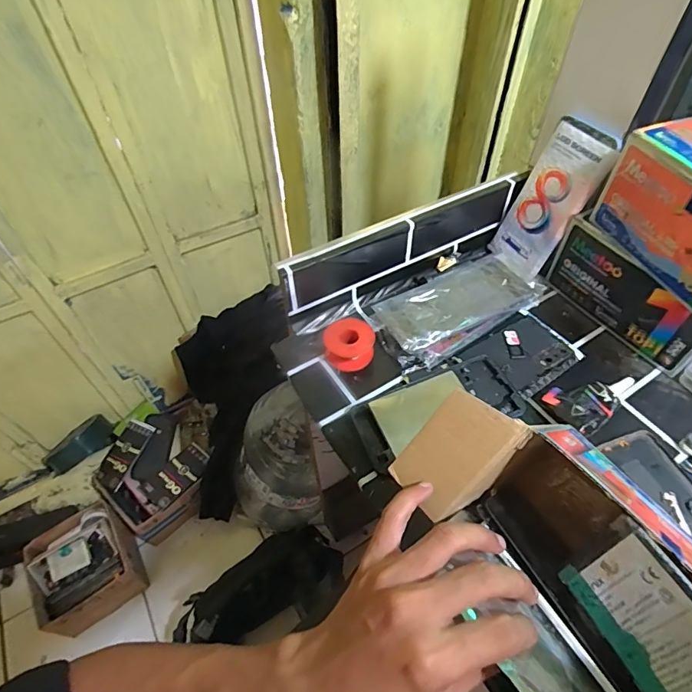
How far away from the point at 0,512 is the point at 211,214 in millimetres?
867

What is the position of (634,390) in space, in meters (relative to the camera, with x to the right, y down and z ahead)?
(0.295, 0.045, 0.447)

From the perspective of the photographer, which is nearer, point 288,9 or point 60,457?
point 288,9

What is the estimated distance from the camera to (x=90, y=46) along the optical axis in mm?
713

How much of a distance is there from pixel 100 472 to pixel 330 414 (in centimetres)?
92.8

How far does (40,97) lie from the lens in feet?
2.428

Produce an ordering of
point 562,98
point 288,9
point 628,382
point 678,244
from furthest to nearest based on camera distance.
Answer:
1. point 288,9
2. point 562,98
3. point 628,382
4. point 678,244

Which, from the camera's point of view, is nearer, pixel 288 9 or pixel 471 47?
pixel 288 9

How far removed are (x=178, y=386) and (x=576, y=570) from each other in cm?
118.0

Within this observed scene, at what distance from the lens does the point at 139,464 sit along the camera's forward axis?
1073 millimetres

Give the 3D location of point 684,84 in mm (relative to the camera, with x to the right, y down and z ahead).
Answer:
(315, -243, 406)

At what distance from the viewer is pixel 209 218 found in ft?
3.208

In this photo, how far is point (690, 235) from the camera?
368mm

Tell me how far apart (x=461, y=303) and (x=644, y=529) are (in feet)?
0.990

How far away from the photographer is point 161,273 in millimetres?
997

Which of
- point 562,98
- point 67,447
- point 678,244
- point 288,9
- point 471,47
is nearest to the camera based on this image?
point 678,244

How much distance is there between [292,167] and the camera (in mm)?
984

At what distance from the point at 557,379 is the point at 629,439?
0.082 metres

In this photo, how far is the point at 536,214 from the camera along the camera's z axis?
0.517 metres

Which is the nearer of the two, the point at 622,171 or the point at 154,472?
the point at 622,171

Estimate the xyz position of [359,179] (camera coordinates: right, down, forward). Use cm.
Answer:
(2.6, -33.3, 87.6)

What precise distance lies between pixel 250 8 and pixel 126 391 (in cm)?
90.2

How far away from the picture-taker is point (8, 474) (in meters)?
1.114
